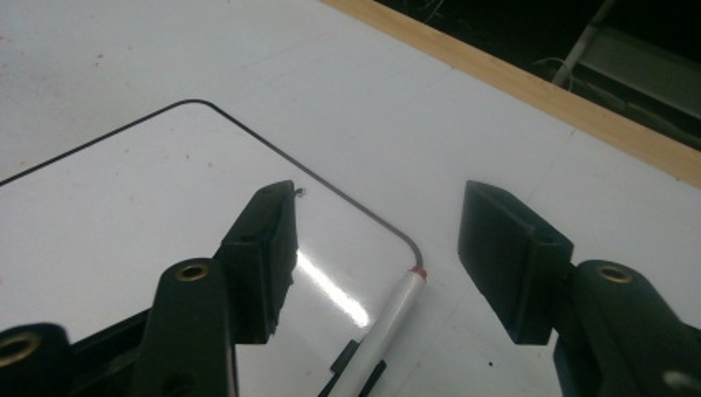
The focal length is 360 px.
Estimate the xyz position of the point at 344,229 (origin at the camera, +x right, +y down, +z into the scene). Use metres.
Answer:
(-0.003, 0.017, 0.201)

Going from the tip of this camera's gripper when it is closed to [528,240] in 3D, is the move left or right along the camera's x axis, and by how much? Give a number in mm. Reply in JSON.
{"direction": "right", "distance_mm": 29}

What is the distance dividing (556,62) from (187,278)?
1679 millimetres

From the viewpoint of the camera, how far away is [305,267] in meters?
0.18

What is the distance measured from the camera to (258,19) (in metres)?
0.36

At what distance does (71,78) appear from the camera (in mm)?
263

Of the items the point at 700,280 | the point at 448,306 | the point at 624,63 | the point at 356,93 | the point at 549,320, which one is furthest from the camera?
the point at 624,63

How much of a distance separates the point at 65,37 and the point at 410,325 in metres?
0.35

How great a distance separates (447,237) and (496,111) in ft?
0.49

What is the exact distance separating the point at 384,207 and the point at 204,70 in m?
0.19

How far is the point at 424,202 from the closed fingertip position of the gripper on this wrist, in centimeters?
12.0

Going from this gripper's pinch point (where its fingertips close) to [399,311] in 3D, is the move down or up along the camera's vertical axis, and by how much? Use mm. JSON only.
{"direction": "down", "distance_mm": 49}

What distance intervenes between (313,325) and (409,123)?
0.17 m

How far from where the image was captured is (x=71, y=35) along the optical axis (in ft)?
0.98

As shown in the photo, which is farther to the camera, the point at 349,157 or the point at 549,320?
the point at 349,157

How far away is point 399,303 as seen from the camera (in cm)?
17.7

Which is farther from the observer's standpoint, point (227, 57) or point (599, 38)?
point (599, 38)

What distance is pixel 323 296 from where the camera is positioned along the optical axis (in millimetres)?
174

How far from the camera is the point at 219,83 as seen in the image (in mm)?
281

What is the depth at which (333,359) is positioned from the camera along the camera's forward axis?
155 mm

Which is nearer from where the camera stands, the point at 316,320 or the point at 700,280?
the point at 316,320

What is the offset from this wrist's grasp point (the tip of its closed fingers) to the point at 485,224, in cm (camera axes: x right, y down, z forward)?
(2.6, 0.0, -1.9)

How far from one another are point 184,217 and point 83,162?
7.6cm

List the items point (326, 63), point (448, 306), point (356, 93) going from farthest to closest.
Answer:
point (326, 63) → point (356, 93) → point (448, 306)

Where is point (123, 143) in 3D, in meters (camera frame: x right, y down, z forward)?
(-0.142, -0.034, 0.224)

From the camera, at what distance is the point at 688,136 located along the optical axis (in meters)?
1.19

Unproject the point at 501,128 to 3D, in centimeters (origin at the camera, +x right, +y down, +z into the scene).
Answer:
(12.2, -5.6, 28.8)
